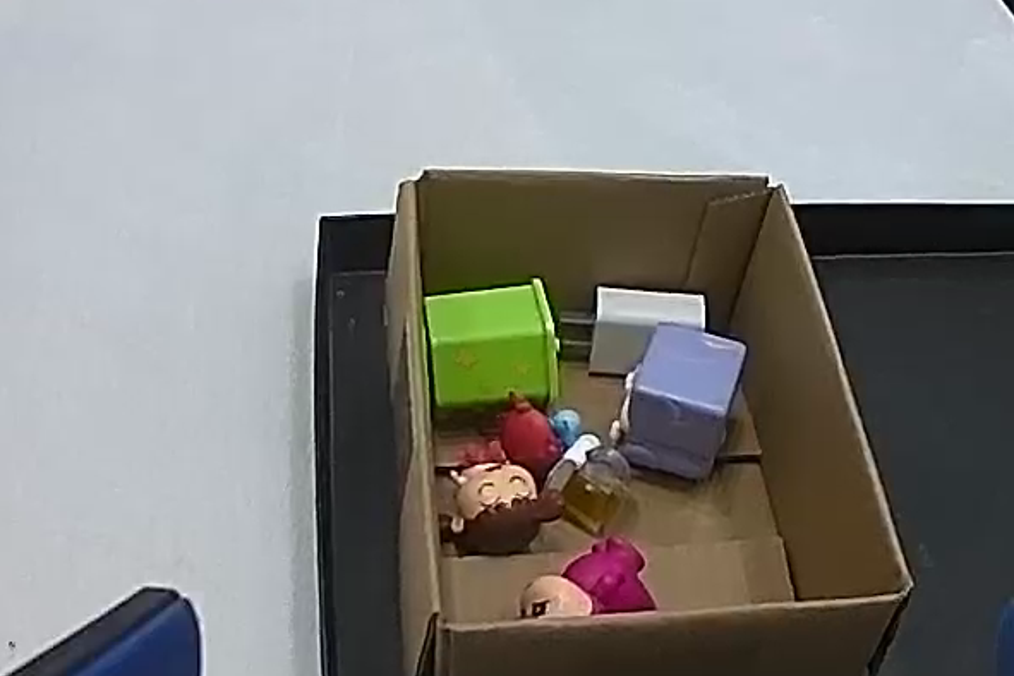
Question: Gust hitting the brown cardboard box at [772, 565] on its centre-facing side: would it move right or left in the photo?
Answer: right

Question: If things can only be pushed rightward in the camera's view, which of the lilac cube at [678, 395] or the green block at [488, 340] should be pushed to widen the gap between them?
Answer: the lilac cube

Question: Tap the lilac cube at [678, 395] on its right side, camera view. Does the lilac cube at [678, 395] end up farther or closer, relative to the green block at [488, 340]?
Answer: closer

